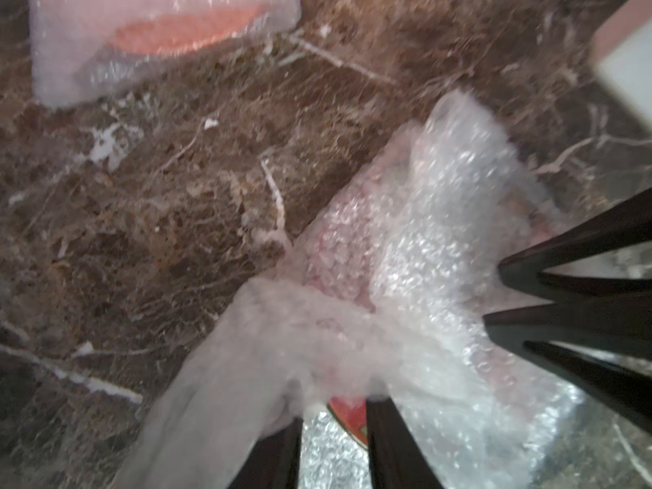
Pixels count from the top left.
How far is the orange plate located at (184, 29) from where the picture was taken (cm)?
I'd estimate 16.4 centimeters.
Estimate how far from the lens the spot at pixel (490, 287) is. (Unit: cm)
Close to 15.7 centimeters.
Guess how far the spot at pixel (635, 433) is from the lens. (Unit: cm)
Approximately 16.7 centimeters.
